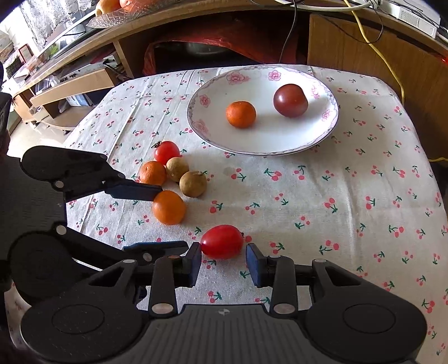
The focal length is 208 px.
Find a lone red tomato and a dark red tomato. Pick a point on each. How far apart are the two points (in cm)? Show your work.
Lone red tomato: pixel (221, 242), depth ~ 13.8 cm
Dark red tomato: pixel (290, 99), depth ~ 20.2 cm
Offset in the image plane ~ 15.6 cm
Depth offset = 20.2 - 13.8 = 6.4 cm
Straight-line distance = sqrt(offset in the image plane**2 + depth offset**2) = sqrt(15.6**2 + 6.4**2) = 16.9 cm
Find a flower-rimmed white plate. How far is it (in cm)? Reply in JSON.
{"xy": [213, 134], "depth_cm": 22.5}
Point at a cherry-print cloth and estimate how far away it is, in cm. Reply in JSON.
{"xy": [322, 196], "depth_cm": 18.2}
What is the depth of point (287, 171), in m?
0.202
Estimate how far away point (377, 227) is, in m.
0.153
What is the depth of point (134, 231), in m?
0.195
